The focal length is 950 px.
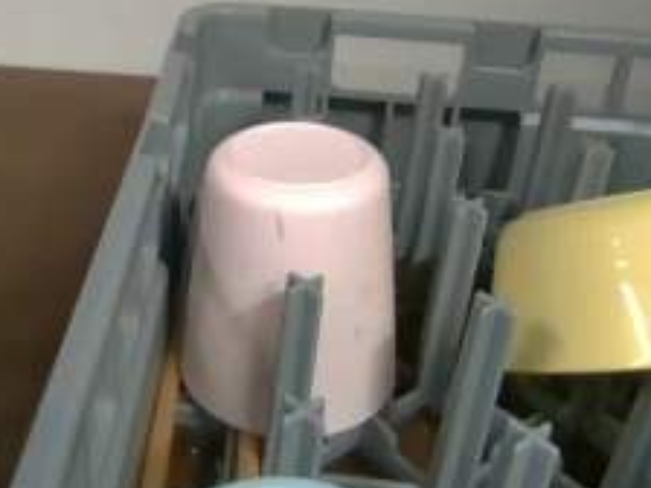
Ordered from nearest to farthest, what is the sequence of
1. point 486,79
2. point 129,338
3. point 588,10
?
point 129,338
point 486,79
point 588,10

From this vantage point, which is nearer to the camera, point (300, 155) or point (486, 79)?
point (300, 155)

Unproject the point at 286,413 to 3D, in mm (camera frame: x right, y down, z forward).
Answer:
(-12, 49, 277)

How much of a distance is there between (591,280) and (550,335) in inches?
0.79

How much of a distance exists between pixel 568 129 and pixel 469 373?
222 millimetres

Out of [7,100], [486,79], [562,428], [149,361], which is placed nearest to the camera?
[149,361]

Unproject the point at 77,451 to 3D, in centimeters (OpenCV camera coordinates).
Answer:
(-5.5, 4.6, 20.5)

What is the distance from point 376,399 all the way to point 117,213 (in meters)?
0.11

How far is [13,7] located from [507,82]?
1.077ft

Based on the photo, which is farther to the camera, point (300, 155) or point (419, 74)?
point (419, 74)

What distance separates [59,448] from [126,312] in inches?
2.83

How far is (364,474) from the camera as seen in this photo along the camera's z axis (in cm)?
32.5

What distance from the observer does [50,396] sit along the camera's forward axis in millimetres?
207

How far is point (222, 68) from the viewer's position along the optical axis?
1.487 ft

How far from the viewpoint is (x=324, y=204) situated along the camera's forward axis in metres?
0.28

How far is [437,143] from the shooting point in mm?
455

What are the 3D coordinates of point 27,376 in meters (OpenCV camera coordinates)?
(-0.115, 0.052, 0.355)

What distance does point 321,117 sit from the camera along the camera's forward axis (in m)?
0.47

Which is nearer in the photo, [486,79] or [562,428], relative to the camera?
[562,428]

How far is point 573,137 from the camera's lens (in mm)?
476

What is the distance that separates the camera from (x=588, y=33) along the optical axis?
0.46 meters

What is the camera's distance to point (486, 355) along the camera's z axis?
27.9 cm
